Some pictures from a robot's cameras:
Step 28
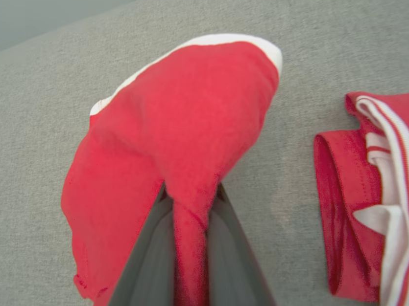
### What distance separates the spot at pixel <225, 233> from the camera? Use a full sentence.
From where the picture was taken, the spot at pixel <225, 233> is about 6.9 cm away.

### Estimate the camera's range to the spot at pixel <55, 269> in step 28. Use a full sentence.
The distance between the lens and the spot at pixel <55, 269> in step 28 is 20.3 cm.

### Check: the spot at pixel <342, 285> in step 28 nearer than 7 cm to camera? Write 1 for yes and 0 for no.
0

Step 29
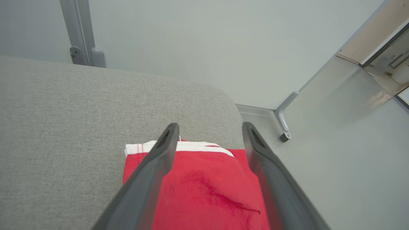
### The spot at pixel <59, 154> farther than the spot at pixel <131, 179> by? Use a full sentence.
Taking the spot at pixel <131, 179> as the reference, the spot at pixel <59, 154> is farther away by 13.0 cm.

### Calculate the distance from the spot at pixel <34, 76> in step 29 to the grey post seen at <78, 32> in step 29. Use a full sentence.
The 3D distance between the spot at pixel <34, 76> in step 29 and the grey post seen at <78, 32> in step 29 comes to 33.1 cm.

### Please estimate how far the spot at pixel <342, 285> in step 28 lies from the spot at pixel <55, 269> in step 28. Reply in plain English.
Straight-line distance, the spot at pixel <342, 285> in step 28 to the spot at pixel <55, 269> in step 28: 22.1 cm.

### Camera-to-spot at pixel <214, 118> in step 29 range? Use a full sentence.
The z-distance from the camera to the spot at pixel <214, 118> in step 29 is 34.1 cm.

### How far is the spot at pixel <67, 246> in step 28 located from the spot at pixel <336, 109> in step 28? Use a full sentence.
A string stretched from the spot at pixel <67, 246> in step 28 to the spot at pixel <336, 109> in step 28 would measure 24.8 cm.

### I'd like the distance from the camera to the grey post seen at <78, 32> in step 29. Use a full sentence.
The depth of the grey post seen at <78, 32> in step 29 is 49.3 cm.

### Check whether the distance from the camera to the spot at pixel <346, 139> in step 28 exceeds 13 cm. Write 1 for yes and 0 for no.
1

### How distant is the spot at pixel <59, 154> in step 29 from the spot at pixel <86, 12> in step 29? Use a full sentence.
The spot at pixel <86, 12> in step 29 and the spot at pixel <59, 154> in step 29 are 48.2 cm apart.

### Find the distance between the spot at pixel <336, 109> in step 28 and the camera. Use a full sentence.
Along the camera's viewing axis, the spot at pixel <336, 109> in step 28 is 18.8 cm out.

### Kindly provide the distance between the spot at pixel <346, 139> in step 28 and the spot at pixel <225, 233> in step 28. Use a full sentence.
The vector from the spot at pixel <346, 139> in step 28 to the spot at pixel <225, 233> in step 28 has a length of 13.2 cm.

